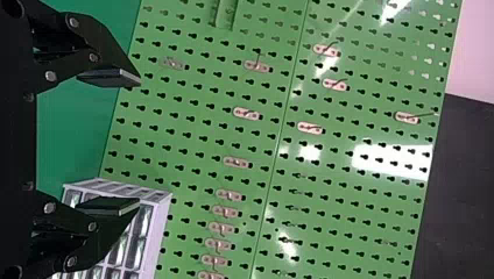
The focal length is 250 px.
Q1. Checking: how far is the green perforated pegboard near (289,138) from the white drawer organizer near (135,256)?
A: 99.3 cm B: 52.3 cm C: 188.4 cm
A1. B: 52.3 cm

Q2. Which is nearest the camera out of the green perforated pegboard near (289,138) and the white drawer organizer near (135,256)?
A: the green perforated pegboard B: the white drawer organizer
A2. B: the white drawer organizer

